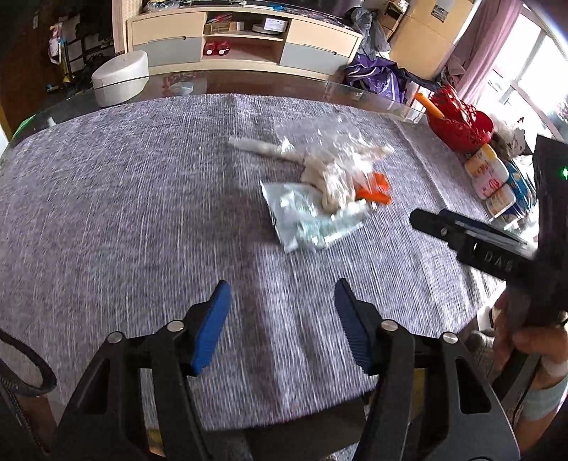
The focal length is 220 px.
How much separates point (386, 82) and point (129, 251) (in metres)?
1.70

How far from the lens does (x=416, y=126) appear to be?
40.2 cm

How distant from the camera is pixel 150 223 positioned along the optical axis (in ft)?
0.55

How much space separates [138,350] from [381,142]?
38.7 cm

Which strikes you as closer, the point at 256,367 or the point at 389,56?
the point at 256,367

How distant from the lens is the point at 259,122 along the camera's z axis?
0.27 metres

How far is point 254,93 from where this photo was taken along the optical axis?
0.32m

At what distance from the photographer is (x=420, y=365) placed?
2.39 inches

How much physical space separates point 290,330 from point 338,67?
5.320 ft

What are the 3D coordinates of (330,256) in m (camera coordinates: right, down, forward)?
(0.041, 0.026, 0.194)

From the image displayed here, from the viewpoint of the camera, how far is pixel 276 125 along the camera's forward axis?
268 mm

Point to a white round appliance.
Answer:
(120, 76)

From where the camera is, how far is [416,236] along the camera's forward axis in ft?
0.77

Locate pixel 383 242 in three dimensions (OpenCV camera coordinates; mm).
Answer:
(106, 15, 217)

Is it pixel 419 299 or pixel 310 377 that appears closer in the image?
pixel 310 377

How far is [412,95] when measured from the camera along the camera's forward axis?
123.0cm

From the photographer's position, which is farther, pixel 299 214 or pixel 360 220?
pixel 360 220

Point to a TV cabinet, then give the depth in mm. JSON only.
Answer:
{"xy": [245, 42], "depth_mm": 1108}

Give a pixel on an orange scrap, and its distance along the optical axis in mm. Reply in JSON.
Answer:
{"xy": [376, 187], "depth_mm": 218}

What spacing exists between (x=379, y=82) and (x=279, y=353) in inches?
65.53

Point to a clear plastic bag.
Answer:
[319,138]

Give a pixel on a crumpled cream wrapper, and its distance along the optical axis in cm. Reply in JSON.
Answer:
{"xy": [333, 181], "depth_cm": 20.6}

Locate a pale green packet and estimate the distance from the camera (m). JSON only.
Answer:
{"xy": [312, 216], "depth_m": 0.196}
